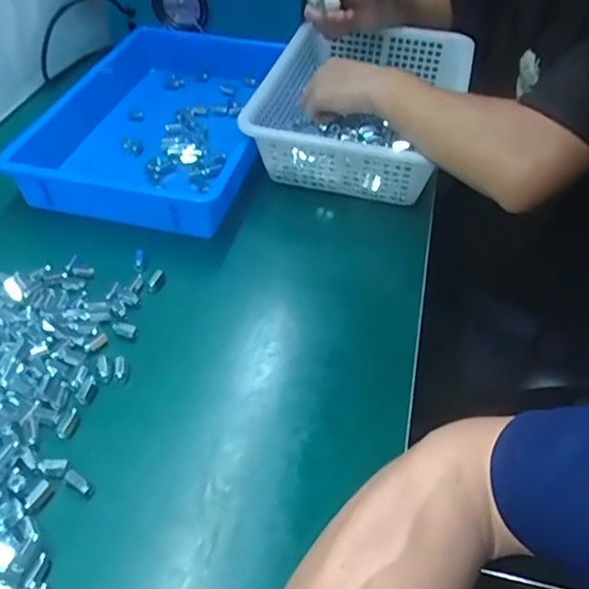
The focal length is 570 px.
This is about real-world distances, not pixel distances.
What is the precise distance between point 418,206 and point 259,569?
0.414 m

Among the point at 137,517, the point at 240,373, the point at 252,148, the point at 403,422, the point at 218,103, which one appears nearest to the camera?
the point at 137,517

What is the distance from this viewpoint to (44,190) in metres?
0.601

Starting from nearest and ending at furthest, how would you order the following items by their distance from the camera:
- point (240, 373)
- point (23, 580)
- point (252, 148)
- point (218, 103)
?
1. point (23, 580)
2. point (240, 373)
3. point (252, 148)
4. point (218, 103)

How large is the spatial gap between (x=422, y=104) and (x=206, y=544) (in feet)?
1.511

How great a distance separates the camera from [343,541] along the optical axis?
0.336 metres

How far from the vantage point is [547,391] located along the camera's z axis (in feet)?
2.140

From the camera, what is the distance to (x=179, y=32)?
0.818 meters

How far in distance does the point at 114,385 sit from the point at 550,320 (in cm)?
66.9

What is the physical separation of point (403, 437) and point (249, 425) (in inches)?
4.78

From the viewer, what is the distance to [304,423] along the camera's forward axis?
457mm

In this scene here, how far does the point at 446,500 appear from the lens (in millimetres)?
337

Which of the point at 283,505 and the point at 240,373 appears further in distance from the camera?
the point at 240,373

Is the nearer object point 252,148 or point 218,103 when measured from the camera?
point 252,148

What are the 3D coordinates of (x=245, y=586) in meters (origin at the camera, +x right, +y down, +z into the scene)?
(-0.033, 0.193, 0.378)

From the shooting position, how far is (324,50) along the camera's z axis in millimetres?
795

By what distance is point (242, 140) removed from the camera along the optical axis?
621mm

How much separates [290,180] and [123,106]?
0.897ft

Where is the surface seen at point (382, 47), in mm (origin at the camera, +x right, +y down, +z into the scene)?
(120, -338, 779)

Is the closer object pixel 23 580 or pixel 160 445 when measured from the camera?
pixel 23 580

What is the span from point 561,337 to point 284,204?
1.733ft

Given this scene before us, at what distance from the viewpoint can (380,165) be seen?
60.5 cm

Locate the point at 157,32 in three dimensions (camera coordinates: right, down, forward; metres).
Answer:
(-0.197, -0.377, 0.821)
